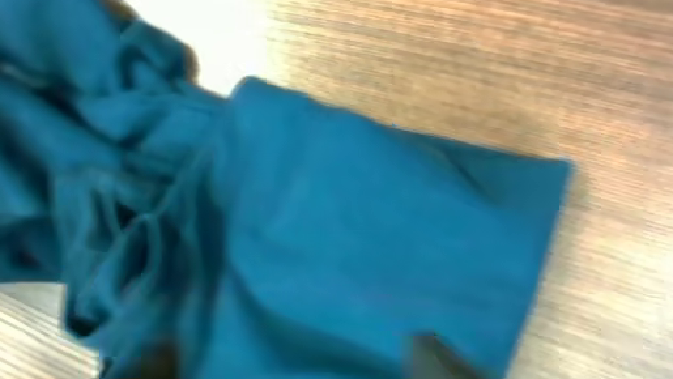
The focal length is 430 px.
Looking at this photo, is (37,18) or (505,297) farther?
(37,18)

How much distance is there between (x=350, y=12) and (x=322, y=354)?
193mm

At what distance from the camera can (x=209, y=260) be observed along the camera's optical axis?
245 millimetres

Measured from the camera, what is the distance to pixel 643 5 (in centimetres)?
21.5

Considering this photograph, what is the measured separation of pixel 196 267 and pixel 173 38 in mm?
143

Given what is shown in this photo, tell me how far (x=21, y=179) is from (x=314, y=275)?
0.197 meters

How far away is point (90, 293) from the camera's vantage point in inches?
9.35

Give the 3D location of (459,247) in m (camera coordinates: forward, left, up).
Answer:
(0.223, -0.063, -0.030)

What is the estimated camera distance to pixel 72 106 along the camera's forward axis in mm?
261

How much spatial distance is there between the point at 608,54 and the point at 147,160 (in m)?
0.259

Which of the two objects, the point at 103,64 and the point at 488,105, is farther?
the point at 103,64

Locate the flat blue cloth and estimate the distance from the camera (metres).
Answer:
(374,260), 0.232 metres

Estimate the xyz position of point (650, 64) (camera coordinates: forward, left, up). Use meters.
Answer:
(0.216, -0.151, 0.060)

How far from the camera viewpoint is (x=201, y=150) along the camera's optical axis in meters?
0.247

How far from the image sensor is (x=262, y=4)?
0.815 ft

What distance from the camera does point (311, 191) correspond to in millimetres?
233

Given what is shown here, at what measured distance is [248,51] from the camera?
9.91 inches
